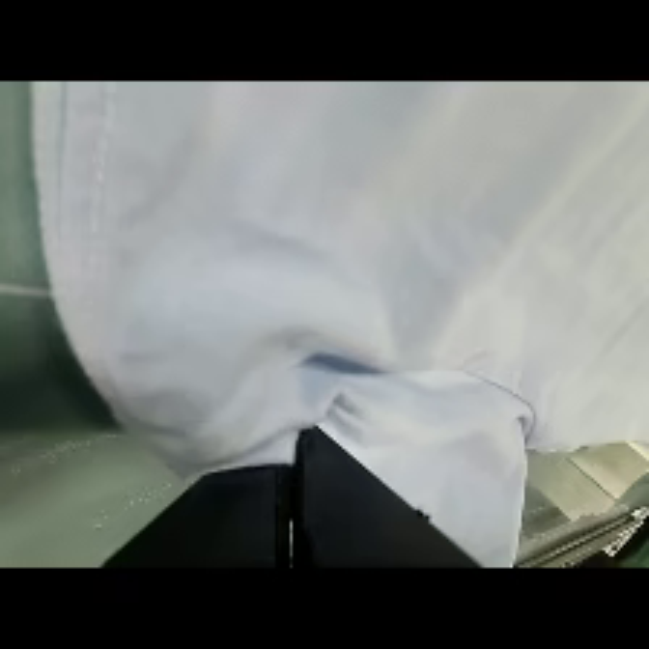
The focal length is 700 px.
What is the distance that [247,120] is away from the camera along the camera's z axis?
109 mm

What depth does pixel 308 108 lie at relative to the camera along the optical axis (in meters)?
0.115

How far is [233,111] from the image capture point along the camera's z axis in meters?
0.106

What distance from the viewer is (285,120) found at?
0.114 metres

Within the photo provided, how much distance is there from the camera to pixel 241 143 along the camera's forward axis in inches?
4.35

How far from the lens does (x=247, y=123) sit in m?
0.109

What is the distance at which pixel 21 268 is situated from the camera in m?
0.100

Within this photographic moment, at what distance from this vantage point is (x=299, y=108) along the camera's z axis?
114 mm

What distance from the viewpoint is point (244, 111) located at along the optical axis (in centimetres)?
10.8
